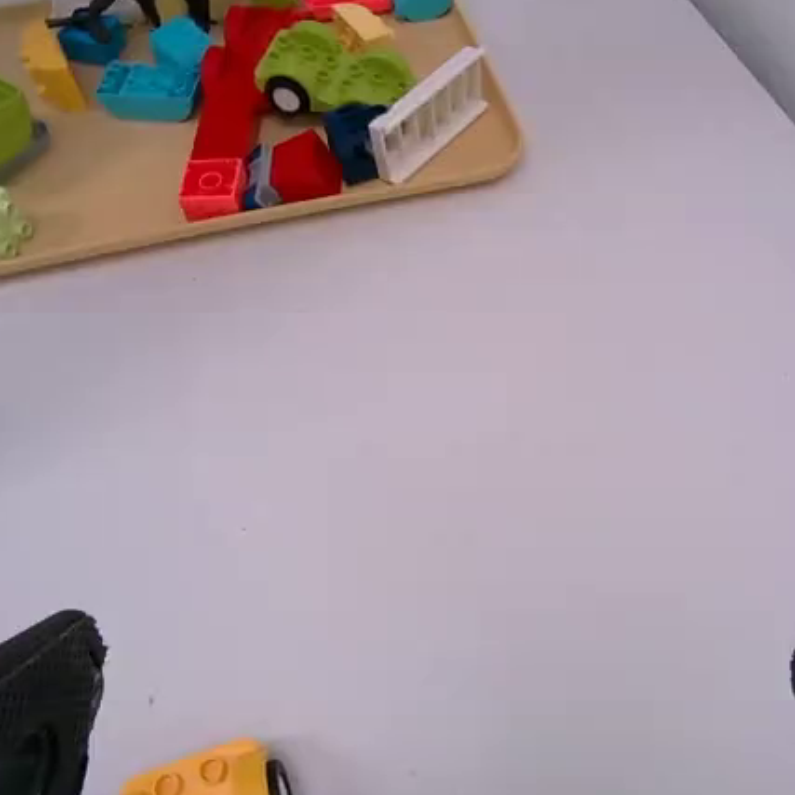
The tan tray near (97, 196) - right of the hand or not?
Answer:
Nope.
